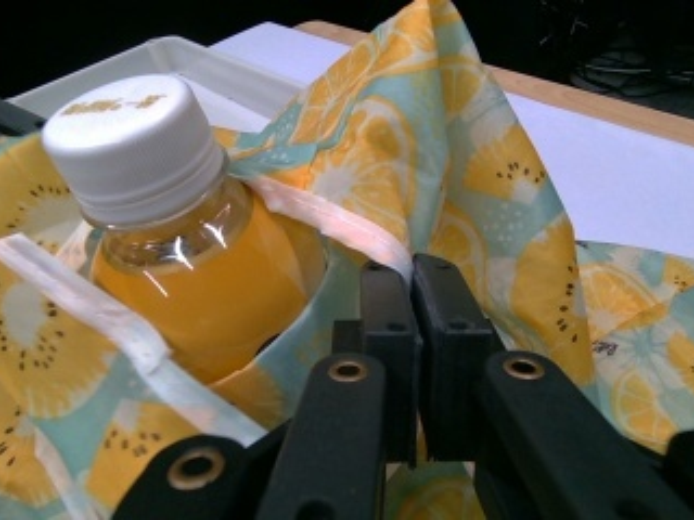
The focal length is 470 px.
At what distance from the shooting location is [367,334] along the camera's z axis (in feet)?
0.249

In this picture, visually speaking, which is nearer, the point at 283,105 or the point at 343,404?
the point at 343,404

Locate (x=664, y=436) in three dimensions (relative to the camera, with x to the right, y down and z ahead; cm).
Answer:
(12.1, 6.7, 17.4)

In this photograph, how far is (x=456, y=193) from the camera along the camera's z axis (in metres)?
0.167

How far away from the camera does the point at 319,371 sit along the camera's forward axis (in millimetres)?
68

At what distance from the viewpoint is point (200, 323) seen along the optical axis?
9.6 centimetres

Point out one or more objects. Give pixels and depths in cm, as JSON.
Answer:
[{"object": "bottle", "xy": [176, 250], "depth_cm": 11.0}]

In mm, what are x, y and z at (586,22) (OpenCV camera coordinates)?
(850, -843, 1627)

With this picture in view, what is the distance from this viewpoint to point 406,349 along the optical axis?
76mm

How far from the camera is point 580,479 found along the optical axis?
0.048 metres

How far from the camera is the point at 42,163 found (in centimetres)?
15.3

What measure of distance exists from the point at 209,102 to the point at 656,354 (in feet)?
1.442

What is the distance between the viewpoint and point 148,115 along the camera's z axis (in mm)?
92

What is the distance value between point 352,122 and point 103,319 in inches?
3.12

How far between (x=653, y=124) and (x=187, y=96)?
388 millimetres

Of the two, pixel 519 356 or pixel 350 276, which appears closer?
pixel 519 356

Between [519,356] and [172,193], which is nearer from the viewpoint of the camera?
[519,356]

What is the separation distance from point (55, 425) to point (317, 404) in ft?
0.287
